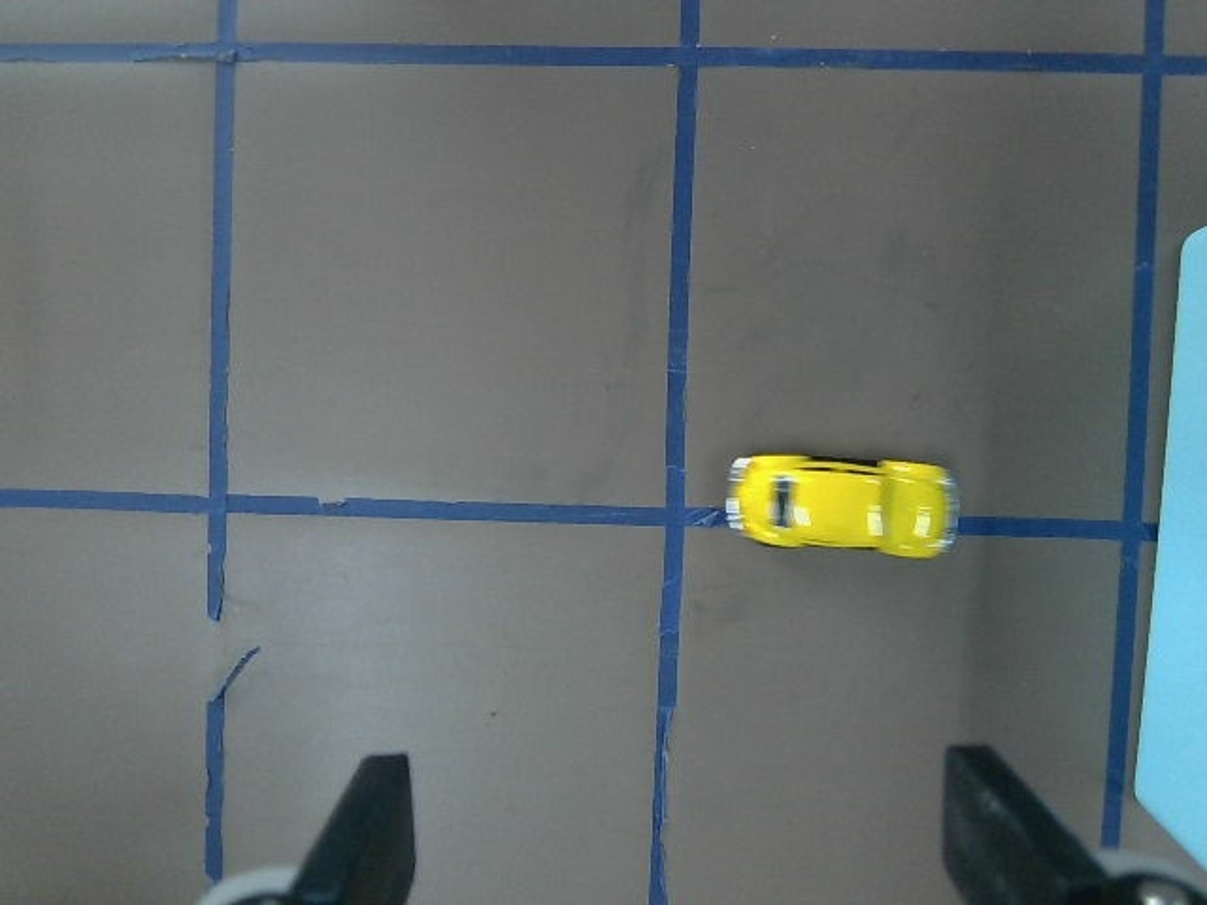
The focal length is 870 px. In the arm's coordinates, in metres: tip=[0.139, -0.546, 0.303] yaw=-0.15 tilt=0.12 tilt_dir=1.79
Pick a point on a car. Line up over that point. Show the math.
Car: pixel (894, 508)
Where the gripper would land: (657, 569)
Offset right in the image ≈ 0.118 m
Offset up in the image ≈ 0.032 m
Image right, in the arm's axes = (cos(yaw), sin(yaw)) = (cos(-0.15), sin(-0.15)) = (0.989, -0.149)
Image up, in the arm's axes = (-sin(yaw), cos(yaw)) = (0.149, 0.989)
Move = offset right · image right + offset up · image up = 0.118 · (0.989, -0.149) + 0.032 · (0.149, 0.989) = (0.121, 0.014) m
Goal = tip + move = (0.139, -0.546) + (0.121, 0.014) = (0.260, -0.532) m
Distance to move = √(0.121² + 0.014²) = 0.122 m
Already lined up (within 0.02 m)? 0.122 ≥ 0.02, so no
